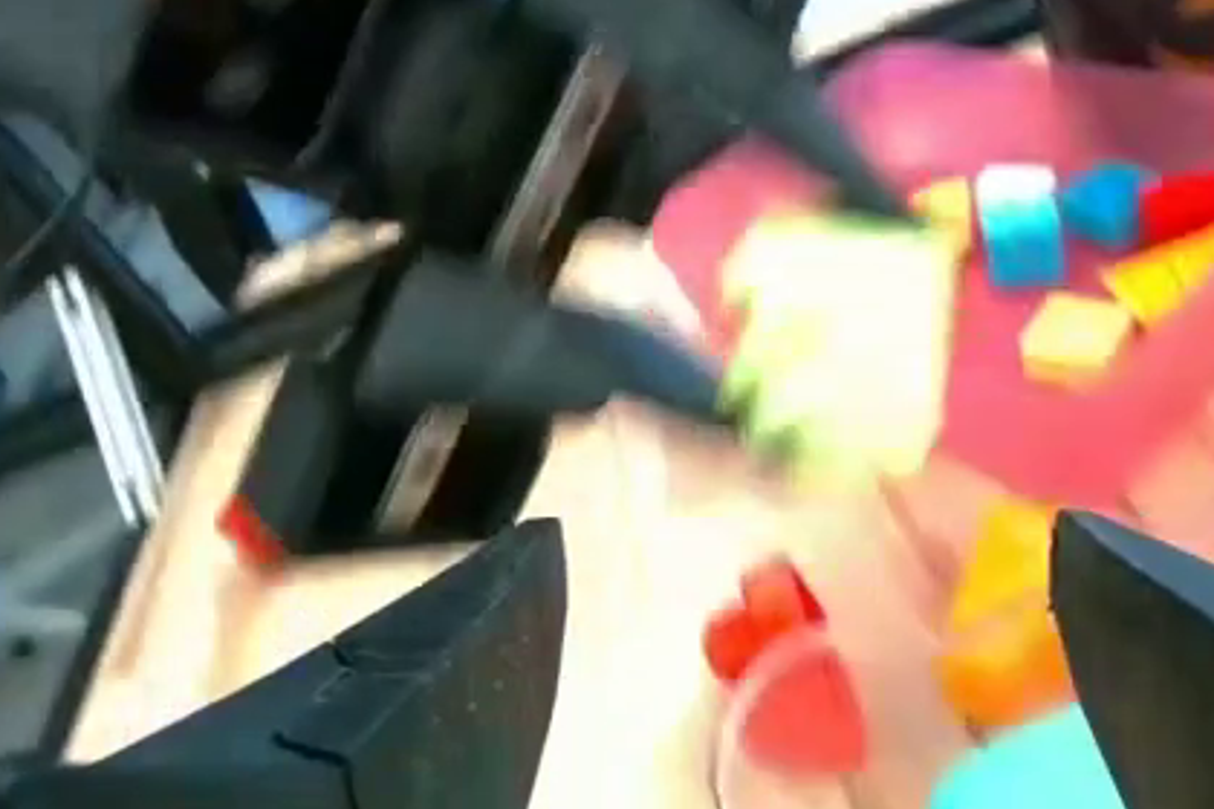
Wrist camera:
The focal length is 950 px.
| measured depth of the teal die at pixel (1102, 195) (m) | 0.422 |
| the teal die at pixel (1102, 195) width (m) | 0.035 |
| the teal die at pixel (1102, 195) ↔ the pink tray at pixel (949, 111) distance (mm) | 133 |
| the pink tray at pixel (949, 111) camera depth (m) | 0.526 |
